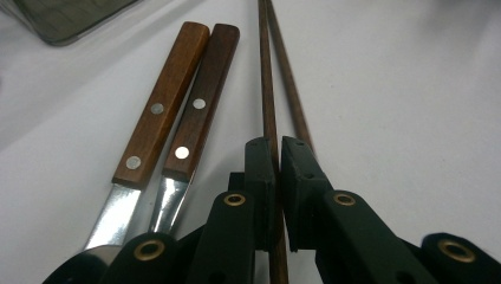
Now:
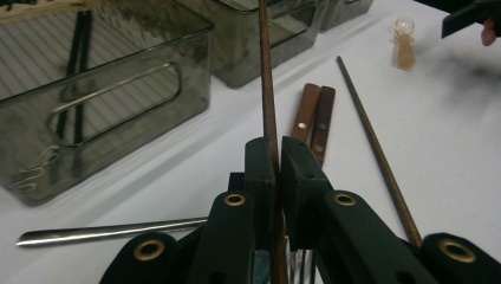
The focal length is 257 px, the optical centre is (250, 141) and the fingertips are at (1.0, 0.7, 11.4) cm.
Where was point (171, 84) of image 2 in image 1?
out of view
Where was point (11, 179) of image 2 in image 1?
out of view
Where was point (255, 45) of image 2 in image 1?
out of view
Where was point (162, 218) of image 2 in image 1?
out of view
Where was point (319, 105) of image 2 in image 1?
[201, 63]
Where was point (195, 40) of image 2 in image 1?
out of view
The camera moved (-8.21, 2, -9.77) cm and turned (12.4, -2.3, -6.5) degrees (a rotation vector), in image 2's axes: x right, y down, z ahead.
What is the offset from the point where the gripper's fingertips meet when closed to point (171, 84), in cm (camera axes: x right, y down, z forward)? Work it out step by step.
Same point in image 1: out of view, so can't triangulate
Estimated depth ≈ 18.3 cm
Right of the camera = (x - centre x) × depth / focal length = (171 - 250) × 18.3 / 257 = -5.6 cm
Down from the camera = (y - centre y) × depth / focal length = (84 - 141) × 18.3 / 257 = -4.1 cm
Offset = (right, down, depth) - fingertips = (-5.6, -4.1, 18.3) - (1.0, 0.7, 11.4) = (-6.6, -4.8, 6.9) cm
Is that point where the fingertips would close? no
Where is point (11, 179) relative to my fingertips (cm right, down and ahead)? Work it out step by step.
Same point in image 1: out of view, so can't triangulate
Estimated depth ≈ 13.7 cm
Right of the camera ≈ -12.9 cm
Down from the camera ≈ 2.0 cm
Offset = (right, down, depth) - fingertips = (-12.9, 2.0, 13.7) - (1.0, 0.7, 11.4) = (-13.9, 1.3, 2.3) cm
Is that point where the fingertips would close? no
